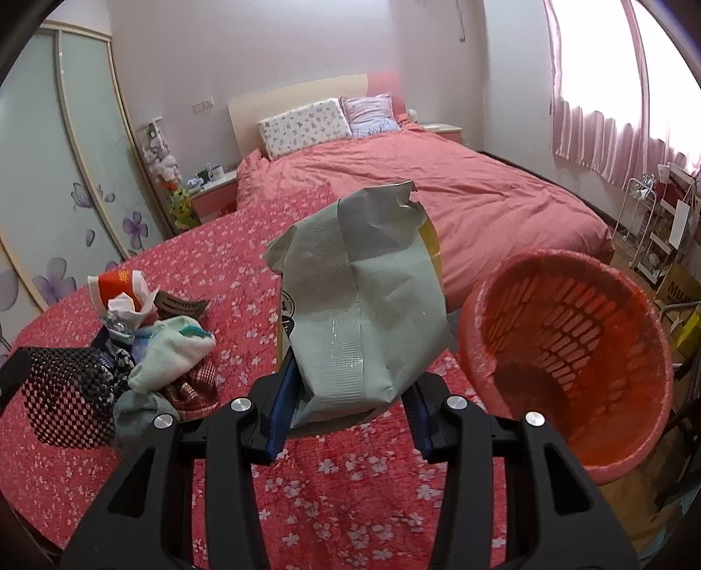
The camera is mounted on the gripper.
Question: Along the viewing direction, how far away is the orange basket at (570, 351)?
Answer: About 304 mm.

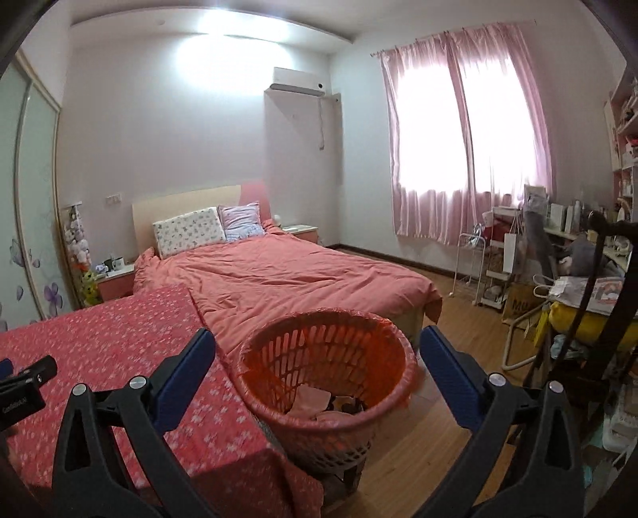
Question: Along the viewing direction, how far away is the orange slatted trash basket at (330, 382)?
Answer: About 489 mm.

